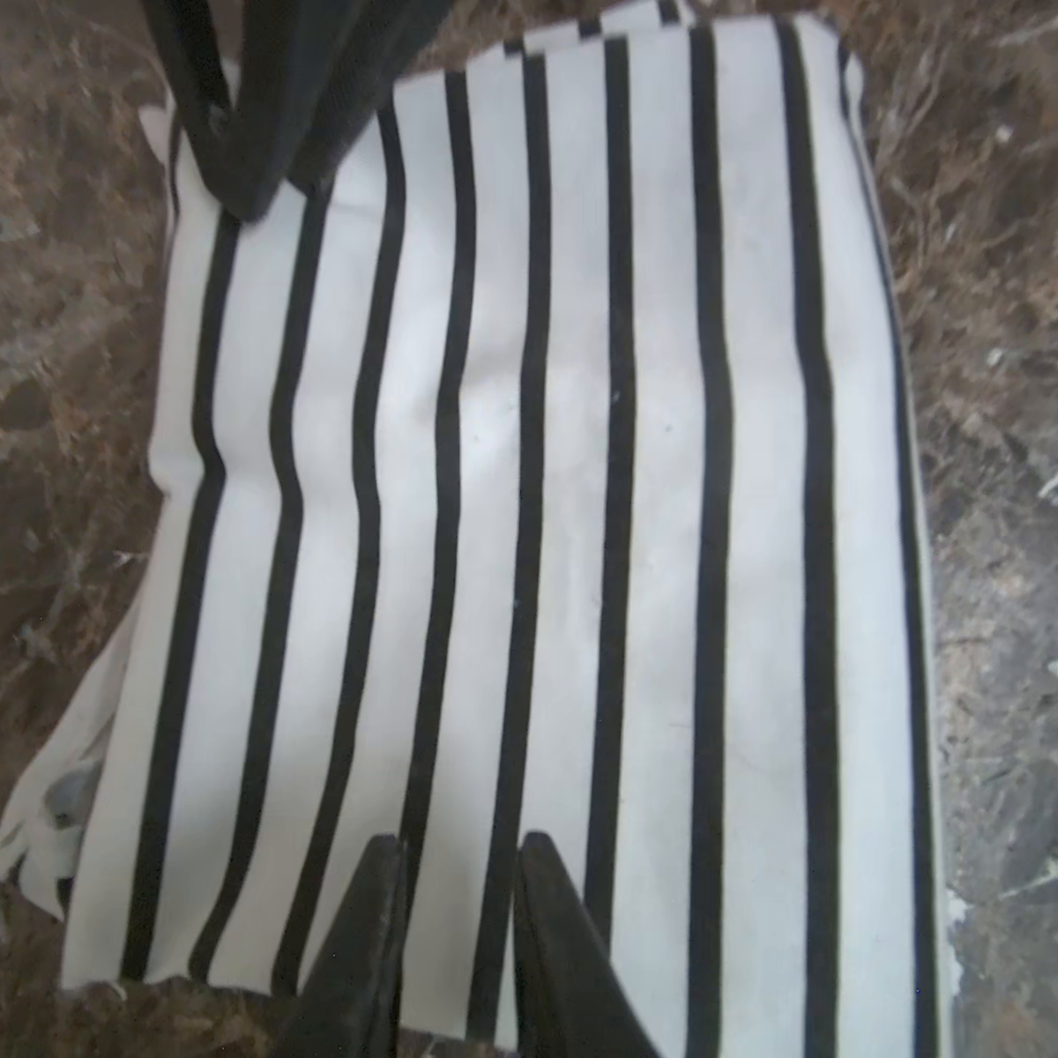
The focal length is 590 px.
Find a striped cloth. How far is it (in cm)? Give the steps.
Pixel: (533, 582)
Edge pixels: (155, 538), (921, 526)
Size in pixels = √((921 - 155)² + (538 - 526)²) = 766 px
Physical size ≈ 16.4 cm
Distance from the camera = focal length · physical size / size in pixels = 590 · 16.4 / 766 = 12.6 cm
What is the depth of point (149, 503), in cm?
16.1
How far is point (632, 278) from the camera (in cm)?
12.9
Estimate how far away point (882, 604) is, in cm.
11.9
